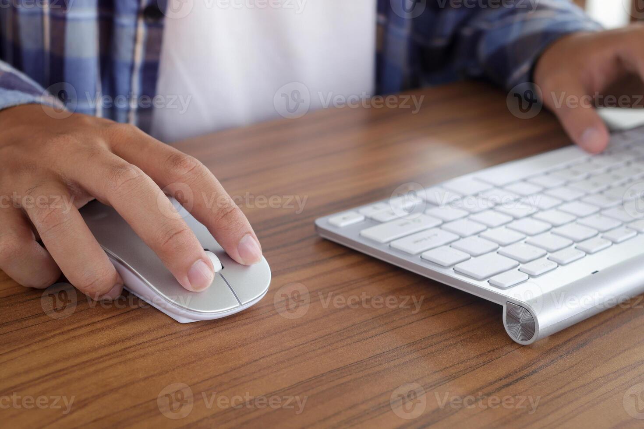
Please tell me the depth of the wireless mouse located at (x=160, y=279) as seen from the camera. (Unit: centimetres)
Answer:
41.3cm
